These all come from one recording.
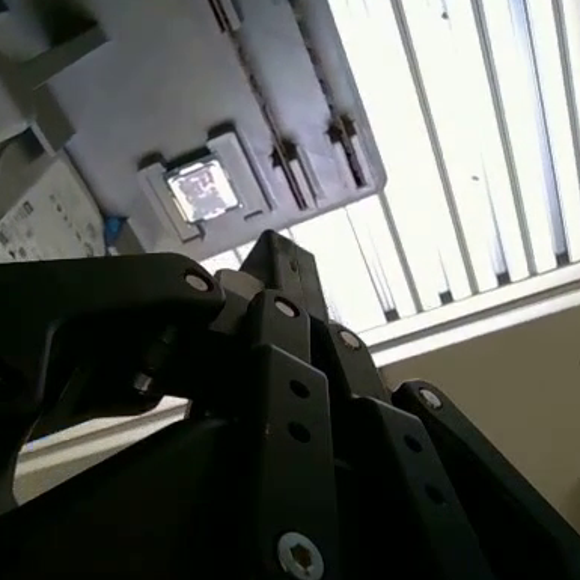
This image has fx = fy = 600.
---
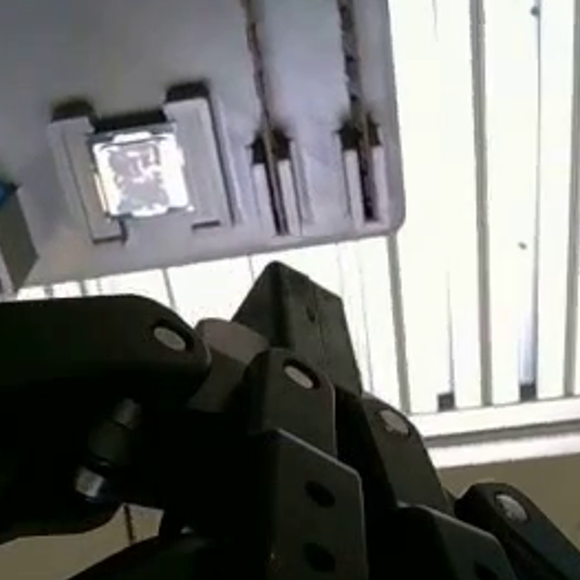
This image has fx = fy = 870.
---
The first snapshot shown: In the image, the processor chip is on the left.
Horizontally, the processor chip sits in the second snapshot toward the left.
